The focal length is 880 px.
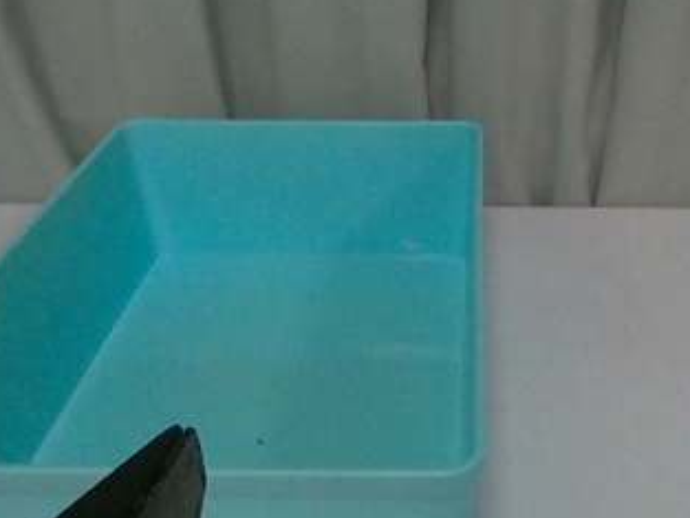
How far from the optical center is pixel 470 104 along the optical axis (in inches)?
24.40

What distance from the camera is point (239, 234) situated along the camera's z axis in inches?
24.87

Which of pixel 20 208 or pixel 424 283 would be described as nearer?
pixel 424 283

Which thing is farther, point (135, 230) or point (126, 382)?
point (135, 230)

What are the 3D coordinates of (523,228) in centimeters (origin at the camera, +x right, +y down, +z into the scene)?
(13.8, -2.4, 66.6)

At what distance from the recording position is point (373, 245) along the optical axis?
62.3 cm

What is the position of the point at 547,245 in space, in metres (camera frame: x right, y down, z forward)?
(0.151, -0.010, 0.641)

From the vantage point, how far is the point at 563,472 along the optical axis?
1.425 feet

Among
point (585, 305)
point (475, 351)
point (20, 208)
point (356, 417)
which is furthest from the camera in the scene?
point (20, 208)

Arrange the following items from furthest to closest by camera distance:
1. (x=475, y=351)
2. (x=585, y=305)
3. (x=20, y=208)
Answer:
1. (x=20, y=208)
2. (x=585, y=305)
3. (x=475, y=351)

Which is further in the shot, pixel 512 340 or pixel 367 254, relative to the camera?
pixel 367 254

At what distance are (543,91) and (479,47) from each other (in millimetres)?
57

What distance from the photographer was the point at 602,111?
621 millimetres

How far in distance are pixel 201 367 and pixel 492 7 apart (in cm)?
29.7

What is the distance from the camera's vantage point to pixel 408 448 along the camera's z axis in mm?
457

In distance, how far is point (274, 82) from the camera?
2.088 ft

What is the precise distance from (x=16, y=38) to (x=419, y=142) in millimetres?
291

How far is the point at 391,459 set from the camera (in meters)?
0.453

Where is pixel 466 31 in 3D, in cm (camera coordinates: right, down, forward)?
(8.3, -15.4, 59.0)

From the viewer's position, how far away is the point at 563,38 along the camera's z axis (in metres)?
0.587

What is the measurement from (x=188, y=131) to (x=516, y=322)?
24.7 cm

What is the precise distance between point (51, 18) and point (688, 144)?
45.9 centimetres

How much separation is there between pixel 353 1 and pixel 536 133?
161 mm
